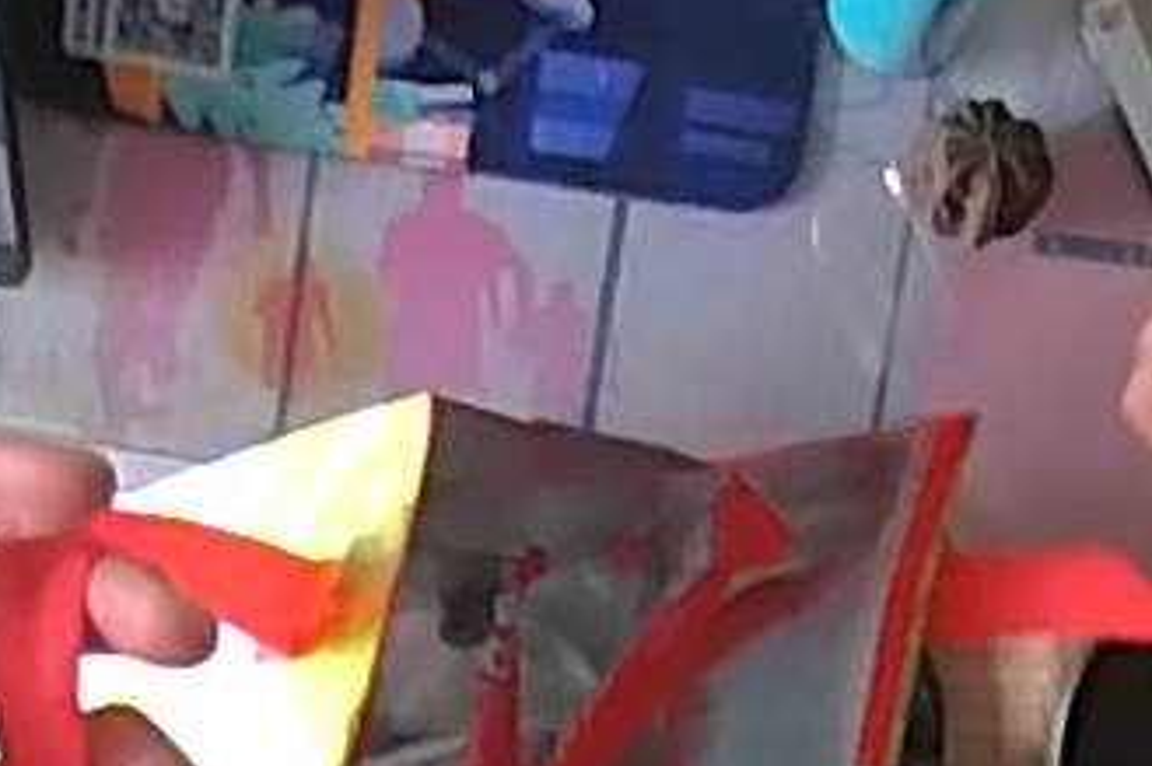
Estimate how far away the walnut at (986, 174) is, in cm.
67.2
